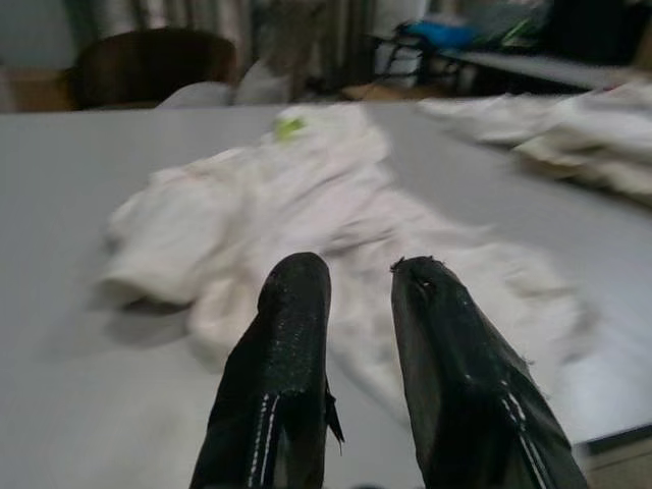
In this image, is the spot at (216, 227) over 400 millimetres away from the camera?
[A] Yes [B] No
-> B
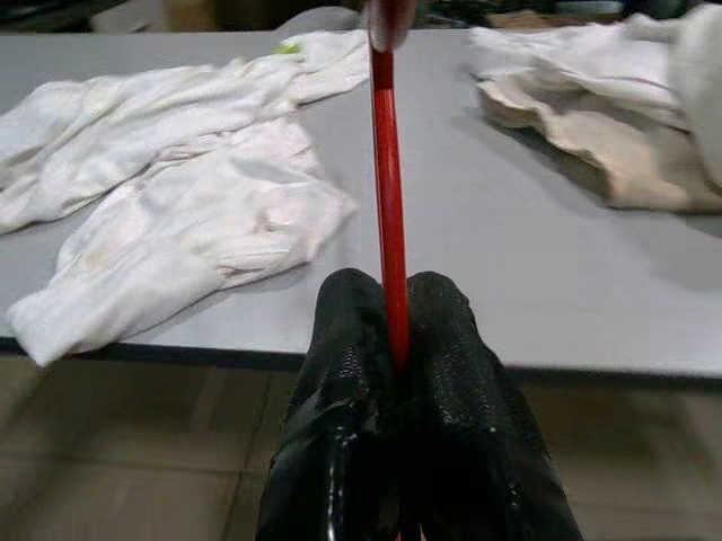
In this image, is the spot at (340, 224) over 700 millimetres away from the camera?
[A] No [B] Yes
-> A
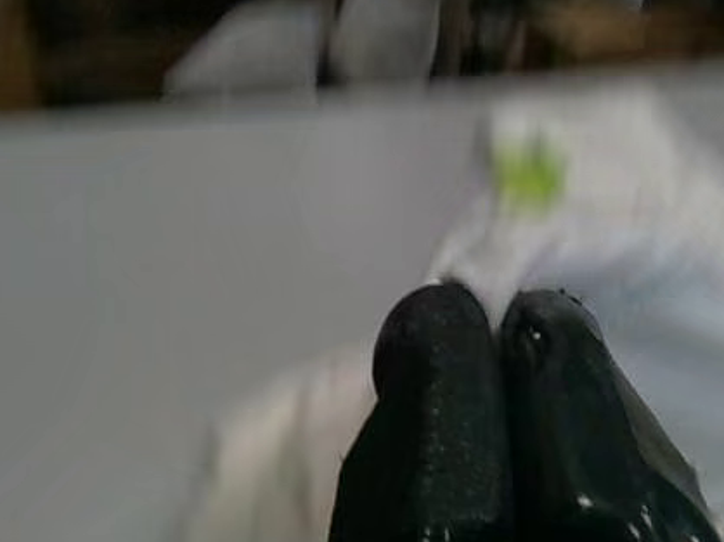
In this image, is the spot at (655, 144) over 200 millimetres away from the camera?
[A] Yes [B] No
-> A
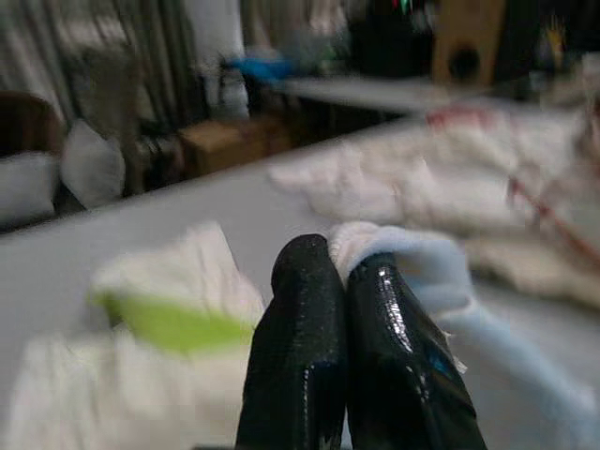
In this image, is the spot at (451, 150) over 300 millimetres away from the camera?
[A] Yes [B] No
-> A
